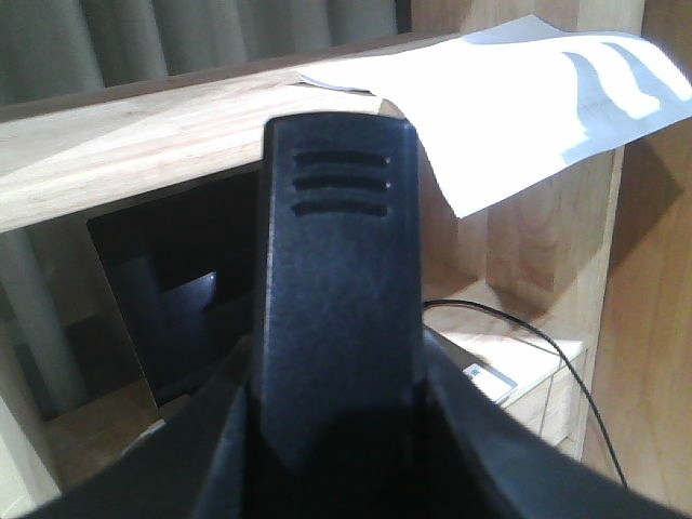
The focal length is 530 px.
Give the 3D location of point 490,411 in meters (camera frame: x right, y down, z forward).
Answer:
(0.025, 0.028, 0.086)

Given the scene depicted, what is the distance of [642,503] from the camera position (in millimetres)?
62

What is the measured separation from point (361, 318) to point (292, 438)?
24 millimetres

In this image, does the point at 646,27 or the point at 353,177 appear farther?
the point at 646,27

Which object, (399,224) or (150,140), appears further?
(150,140)

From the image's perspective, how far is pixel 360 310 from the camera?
0.329ft

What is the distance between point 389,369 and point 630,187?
540 millimetres

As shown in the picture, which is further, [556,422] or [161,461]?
[556,422]

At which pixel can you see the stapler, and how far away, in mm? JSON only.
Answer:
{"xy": [336, 281], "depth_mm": 101}

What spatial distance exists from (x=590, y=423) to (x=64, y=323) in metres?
0.651

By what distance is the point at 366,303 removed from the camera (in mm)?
100

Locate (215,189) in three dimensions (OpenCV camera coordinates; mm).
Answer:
(-129, -52, 588)

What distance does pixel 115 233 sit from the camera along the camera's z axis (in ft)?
1.748

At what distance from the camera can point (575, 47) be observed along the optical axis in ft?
1.422

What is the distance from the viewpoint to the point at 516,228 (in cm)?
66.0

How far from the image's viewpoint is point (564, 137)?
366mm

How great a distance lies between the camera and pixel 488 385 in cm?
55.0

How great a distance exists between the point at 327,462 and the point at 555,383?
0.575m
